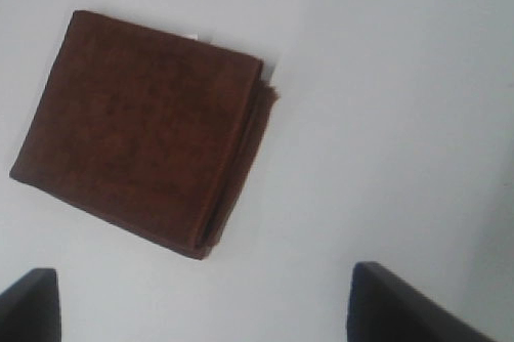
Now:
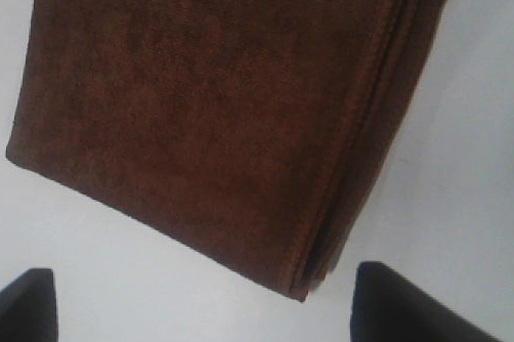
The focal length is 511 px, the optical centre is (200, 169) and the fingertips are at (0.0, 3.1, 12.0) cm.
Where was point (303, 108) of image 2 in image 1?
[205, 148]
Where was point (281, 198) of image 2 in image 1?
[191, 194]
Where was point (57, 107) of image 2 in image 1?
[54, 145]
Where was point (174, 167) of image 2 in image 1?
[129, 180]
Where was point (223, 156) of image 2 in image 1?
[159, 173]
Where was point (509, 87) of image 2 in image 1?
[301, 149]
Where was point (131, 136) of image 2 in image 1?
[103, 162]
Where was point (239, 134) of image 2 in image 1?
[169, 161]
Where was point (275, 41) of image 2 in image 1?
[192, 114]
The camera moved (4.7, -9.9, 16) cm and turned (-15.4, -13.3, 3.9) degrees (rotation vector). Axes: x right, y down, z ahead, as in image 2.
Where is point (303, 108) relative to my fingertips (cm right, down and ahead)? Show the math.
Same point in image 1: (205, 148)
Lens distortion: small
Corrected for the turn = (205, 148) rotated by (15.4, 13.3, -3.9) degrees = (324, -3)
Parallax in y = -3 - 108 = -111 px
Pixels from centre = -3 - 169 = -172 px
Depth = (focal length * move down - pixels from centre * move ahead) / parallax = (511 * (-9.9) - (-172) * 16) / (-111) = (-5058.9 - (-2752)) / (-111) = -2306.9 / (-111) = 20.8 cm
Right of the camera = (x - centre x) * depth / focal length = (303 - 200) * 20.8 / 511 = 4.2 cm
Down from the camera = (y - centre y) * depth / focal length = (108 - 169) * 20.8 / 511 = -2.5 cm
Offset = (right, down, depth) - fingertips = (4.2, -2.5, 20.8) - (0.0, 3.1, 12.0) = (4.2, -5.6, 8.8) cm
Between the fingers? no
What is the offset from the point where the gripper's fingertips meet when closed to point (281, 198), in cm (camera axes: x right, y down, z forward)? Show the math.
Same point in image 1: (191, 194)
Lens distortion: small
Corrected for the turn = (191, 194) rotated by (15.4, 13.3, -3.9) degrees = (310, 50)
Parallax in y = 50 - 198 = -148 px
Pixels from centre = 50 - 169 = -119 px
Depth = (focal length * move down - pixels from centre * move ahead) / parallax = (511 * (-9.9) - (-119) * 16) / (-148) = (-5058.9 - (-1904)) / (-148) = -3154.9 / (-148) = 21.3 cm
Right of the camera = (x - centre x) * depth / focal length = (281 - 200) * 21.3 / 511 = 3.4 cm
Down from the camera = (y - centre y) * depth / focal length = (198 - 169) * 21.3 / 511 = 1.2 cm
Offset = (right, down, depth) - fingertips = (3.4, 1.2, 21.3) - (0.0, 3.1, 12.0) = (3.4, -1.9, 9.3) cm
Between the fingers? no
